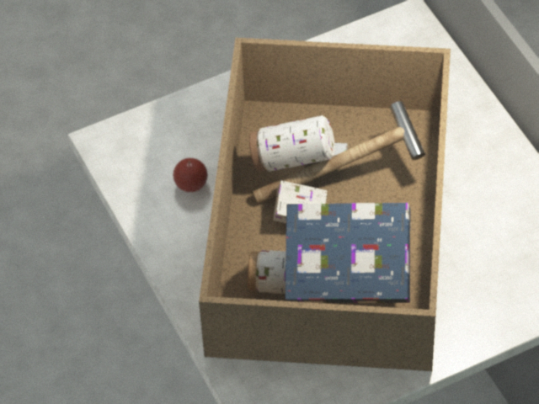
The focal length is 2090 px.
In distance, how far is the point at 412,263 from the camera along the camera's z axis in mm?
3772

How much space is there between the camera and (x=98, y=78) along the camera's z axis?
5.277m

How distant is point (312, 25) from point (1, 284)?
1.087m

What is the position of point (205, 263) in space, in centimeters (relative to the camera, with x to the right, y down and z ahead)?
(-11.0, 10.6, 357.8)

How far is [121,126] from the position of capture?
399.1 centimetres

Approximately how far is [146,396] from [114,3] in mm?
1211

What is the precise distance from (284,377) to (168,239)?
36.9 cm

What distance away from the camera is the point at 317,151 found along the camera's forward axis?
377.9 cm

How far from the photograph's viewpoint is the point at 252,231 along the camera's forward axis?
3826 millimetres

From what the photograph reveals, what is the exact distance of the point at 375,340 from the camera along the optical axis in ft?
11.724

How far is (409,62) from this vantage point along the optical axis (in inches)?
152.98

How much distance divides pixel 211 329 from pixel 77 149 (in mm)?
552

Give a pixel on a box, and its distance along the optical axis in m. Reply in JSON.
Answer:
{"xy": [348, 252], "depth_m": 3.618}

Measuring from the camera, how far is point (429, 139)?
12.947 ft

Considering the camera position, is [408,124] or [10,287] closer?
[408,124]

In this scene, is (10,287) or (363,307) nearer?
(363,307)

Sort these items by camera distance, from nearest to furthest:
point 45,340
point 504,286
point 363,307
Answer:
point 363,307
point 504,286
point 45,340

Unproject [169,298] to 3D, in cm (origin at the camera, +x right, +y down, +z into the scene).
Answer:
(-17.9, 17.3, 374.4)
